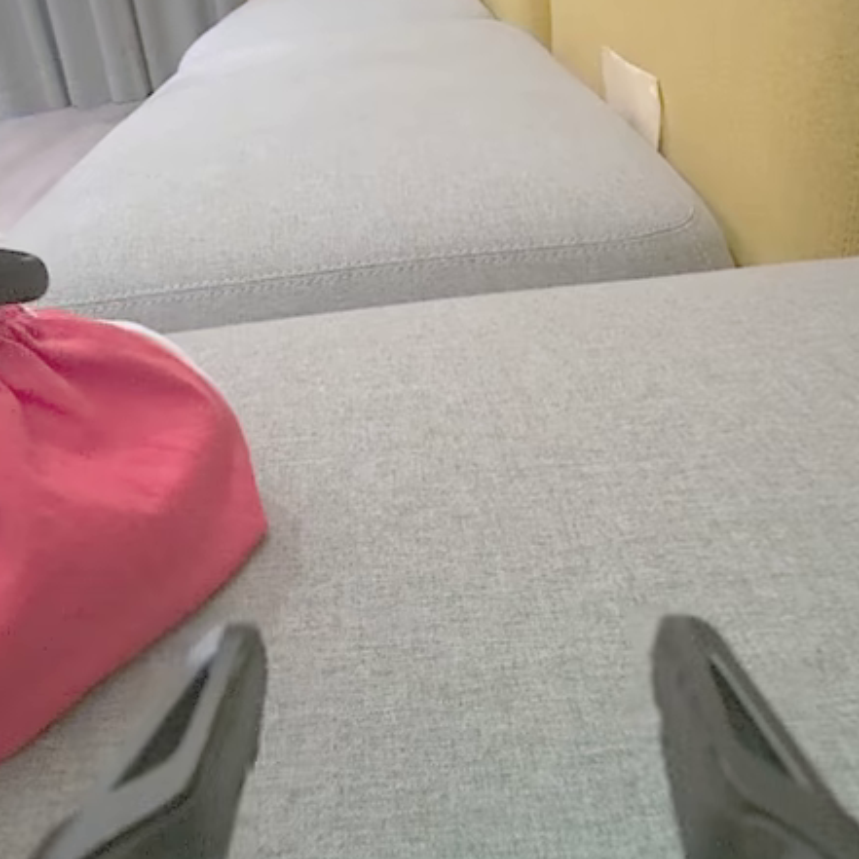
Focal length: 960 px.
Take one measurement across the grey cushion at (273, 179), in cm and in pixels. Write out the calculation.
Physical span ≈ 48.6 cm
Opposite edges: (36, 207), (640, 138)
Apparent span = √((640 - 36)² + (207 - 138)²) = 608 px
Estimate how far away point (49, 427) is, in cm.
21.9
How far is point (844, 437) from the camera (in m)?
0.294
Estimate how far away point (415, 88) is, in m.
0.931
